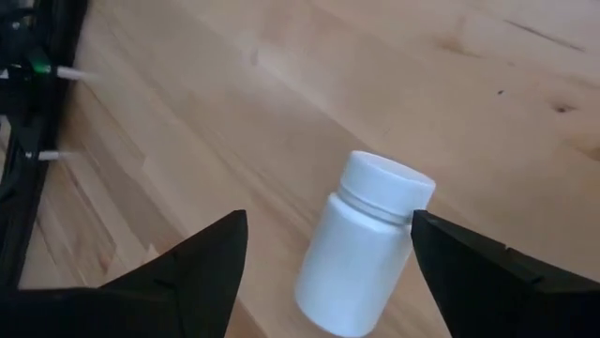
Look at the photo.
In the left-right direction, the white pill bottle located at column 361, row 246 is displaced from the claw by 0.4 in to the right.
